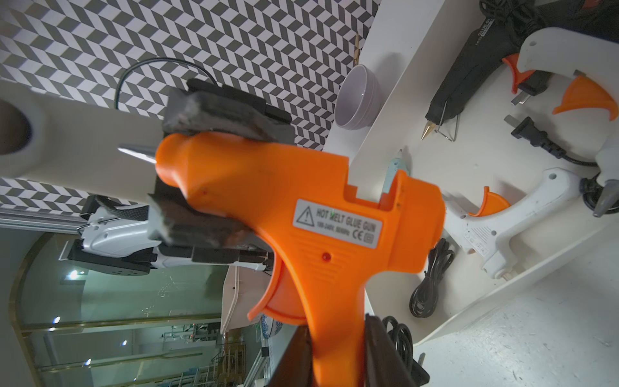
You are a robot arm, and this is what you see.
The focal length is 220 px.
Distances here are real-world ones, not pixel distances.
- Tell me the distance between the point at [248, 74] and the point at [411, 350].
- Approximately 61.4 cm.
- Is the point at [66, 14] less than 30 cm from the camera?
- No.
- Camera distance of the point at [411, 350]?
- Approximately 17.6 cm.
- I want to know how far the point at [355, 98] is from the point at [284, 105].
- Approximately 22.1 cm.
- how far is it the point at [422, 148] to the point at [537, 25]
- Approximately 15.9 cm.
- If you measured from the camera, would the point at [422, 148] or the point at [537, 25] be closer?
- The point at [537, 25].
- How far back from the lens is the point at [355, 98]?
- Approximately 52.1 cm.
